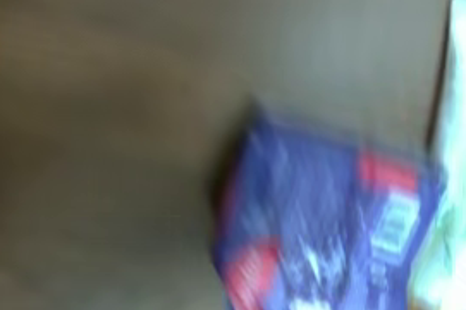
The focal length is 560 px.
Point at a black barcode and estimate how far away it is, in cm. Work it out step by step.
Pixel: (396, 224)
Endpoints: (383, 252), (408, 195)
Span in pixels = √((408 - 383)² + (252 - 195)²) = 62 px
Actual span ≈ 3.5 cm
Depth = focal length · actual span / span in pixels = 560 · 3.5 / 62 = 31.6 cm
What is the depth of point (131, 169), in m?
0.351
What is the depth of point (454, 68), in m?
0.340
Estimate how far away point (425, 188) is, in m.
0.312
